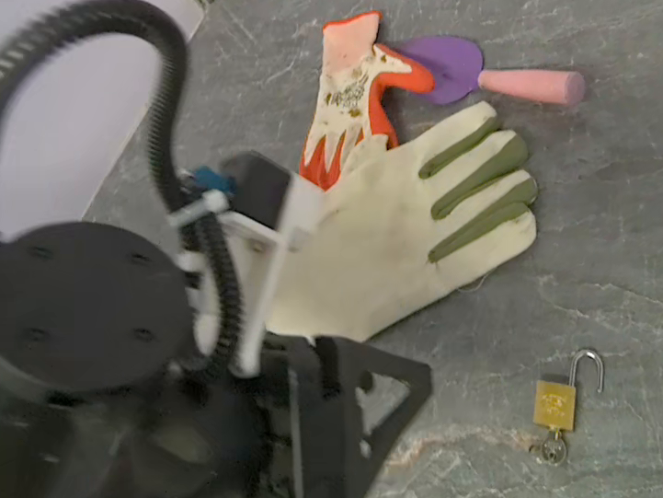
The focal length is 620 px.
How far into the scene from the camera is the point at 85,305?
0.637 ft

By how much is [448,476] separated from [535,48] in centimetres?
33.7

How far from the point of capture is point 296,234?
30.5cm

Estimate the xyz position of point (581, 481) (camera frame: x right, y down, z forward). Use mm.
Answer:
(151, 126, 383)

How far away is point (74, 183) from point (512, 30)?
566 mm

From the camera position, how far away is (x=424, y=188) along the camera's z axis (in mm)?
512

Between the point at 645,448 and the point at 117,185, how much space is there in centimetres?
62.4

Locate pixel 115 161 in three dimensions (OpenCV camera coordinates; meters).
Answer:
(-0.279, -0.114, 0.848)

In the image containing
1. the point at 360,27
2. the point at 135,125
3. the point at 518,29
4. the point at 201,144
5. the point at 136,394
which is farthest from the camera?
the point at 135,125

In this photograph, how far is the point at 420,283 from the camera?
0.487 m

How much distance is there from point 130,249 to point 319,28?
0.550 meters

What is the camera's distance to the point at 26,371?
174mm

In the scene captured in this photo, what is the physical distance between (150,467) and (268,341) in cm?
7.1

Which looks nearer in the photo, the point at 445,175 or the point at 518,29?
the point at 445,175

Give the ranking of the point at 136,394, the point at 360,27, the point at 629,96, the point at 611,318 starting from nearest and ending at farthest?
the point at 136,394 → the point at 611,318 → the point at 629,96 → the point at 360,27

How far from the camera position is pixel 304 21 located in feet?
2.395

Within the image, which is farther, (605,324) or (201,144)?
(201,144)

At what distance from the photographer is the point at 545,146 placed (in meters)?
0.480

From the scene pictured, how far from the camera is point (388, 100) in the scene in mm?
595

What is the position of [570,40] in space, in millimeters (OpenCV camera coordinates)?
(213, -173, 509)

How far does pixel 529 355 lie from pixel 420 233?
0.126 metres

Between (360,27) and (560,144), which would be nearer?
(560,144)

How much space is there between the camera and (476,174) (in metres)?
0.491
